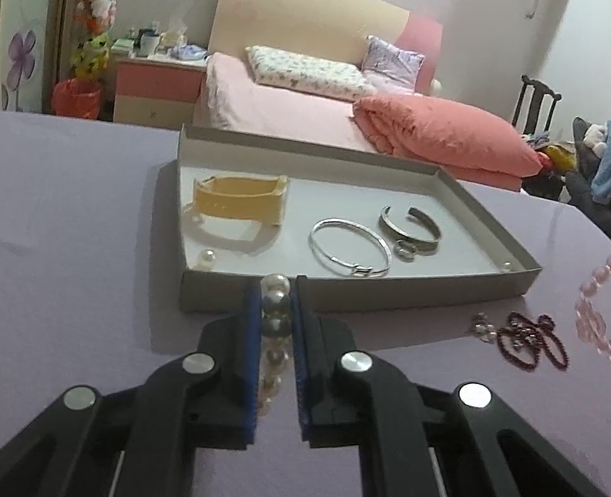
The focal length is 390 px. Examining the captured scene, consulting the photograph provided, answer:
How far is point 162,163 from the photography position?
347mm

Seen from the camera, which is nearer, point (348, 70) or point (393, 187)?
point (393, 187)

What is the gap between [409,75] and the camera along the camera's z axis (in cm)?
216.5

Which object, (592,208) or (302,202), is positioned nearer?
(302,202)

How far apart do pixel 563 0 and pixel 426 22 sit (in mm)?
1477

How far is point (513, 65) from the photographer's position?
2.54m

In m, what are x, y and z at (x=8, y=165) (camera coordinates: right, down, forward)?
(-0.266, -0.065, 0.266)

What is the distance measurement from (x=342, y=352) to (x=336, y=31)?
231.1 cm

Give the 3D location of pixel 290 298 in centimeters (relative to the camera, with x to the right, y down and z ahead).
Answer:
(-0.4, 1.5, 11.4)

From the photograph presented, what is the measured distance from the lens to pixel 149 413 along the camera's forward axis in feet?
0.20

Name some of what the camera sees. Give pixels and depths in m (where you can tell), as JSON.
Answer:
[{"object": "pearl bracelet", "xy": [275, 350]}, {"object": "yellow watch", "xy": [240, 196], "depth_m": 0.281}, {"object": "ring", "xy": [402, 250]}, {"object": "grey tray", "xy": [497, 218]}]

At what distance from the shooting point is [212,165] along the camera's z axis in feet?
1.19

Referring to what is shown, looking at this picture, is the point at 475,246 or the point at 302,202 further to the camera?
the point at 475,246

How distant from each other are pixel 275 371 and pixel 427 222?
12.48 inches

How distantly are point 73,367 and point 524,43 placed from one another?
3.41m

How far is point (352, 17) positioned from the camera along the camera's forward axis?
77.57 inches

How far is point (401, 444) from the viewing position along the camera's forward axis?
0.187 feet

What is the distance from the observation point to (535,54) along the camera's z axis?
98.90 inches
